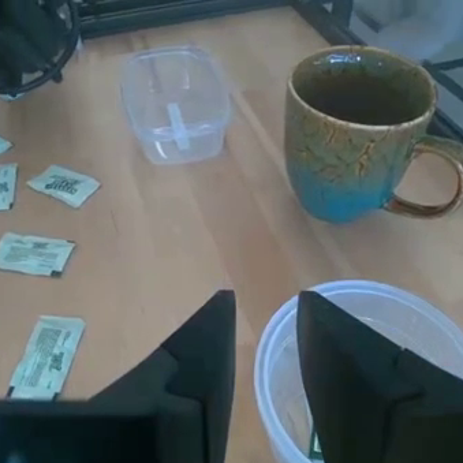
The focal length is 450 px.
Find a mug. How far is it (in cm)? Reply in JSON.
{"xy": [359, 90], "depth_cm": 34.3}
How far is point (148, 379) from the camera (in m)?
0.064
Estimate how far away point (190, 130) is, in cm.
40.4
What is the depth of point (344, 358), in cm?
7.6
